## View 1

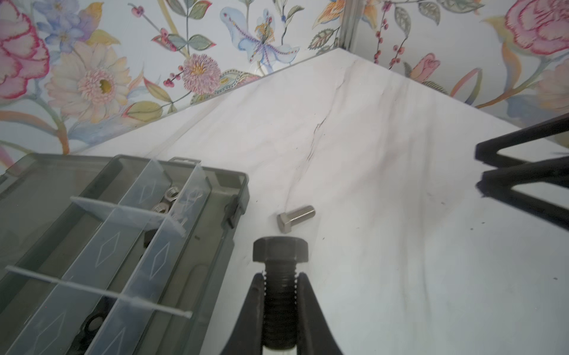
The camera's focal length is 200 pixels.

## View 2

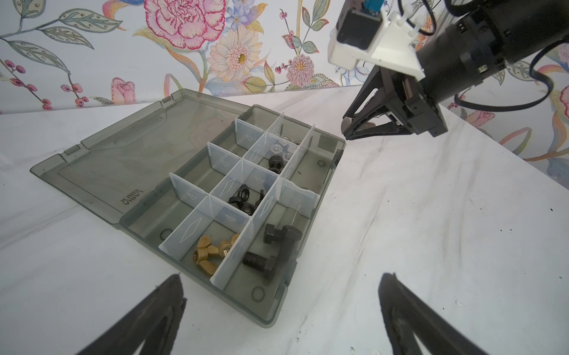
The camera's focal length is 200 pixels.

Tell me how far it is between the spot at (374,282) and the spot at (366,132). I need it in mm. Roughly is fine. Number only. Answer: 183
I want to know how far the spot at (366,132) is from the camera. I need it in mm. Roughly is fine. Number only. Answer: 264
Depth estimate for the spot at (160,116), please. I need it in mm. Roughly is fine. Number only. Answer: 418
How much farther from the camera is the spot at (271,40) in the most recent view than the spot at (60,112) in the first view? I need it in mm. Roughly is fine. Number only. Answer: 159
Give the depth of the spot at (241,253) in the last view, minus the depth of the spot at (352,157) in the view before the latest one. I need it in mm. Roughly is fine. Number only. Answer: -88
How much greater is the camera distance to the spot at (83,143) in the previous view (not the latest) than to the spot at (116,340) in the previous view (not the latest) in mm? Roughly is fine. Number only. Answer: 225
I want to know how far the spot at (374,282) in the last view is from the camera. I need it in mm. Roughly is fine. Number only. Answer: 260
